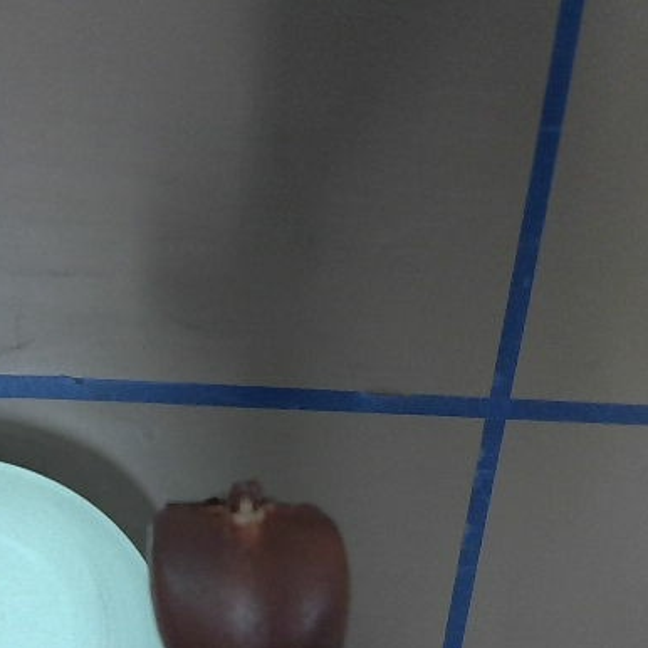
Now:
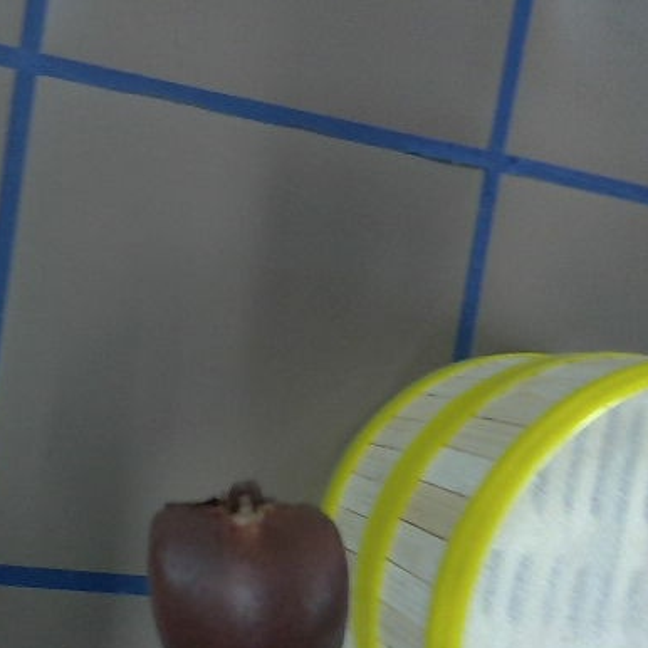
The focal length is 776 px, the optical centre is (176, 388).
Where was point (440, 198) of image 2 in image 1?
out of view
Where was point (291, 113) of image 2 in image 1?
out of view
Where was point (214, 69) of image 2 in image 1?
out of view
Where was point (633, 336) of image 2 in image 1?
out of view
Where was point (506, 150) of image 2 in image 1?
out of view
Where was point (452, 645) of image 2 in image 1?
out of view
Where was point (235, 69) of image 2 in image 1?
out of view
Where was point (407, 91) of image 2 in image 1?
out of view
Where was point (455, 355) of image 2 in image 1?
out of view
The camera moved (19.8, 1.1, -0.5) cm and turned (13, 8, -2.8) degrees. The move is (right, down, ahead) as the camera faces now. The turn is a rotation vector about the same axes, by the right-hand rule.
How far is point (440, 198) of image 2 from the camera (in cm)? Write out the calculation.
Same point in image 1: out of view, so can't triangulate
Estimated depth ≈ 40.3 cm
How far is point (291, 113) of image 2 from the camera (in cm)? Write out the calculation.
Same point in image 1: out of view, so can't triangulate
Estimated depth ≈ 38.5 cm
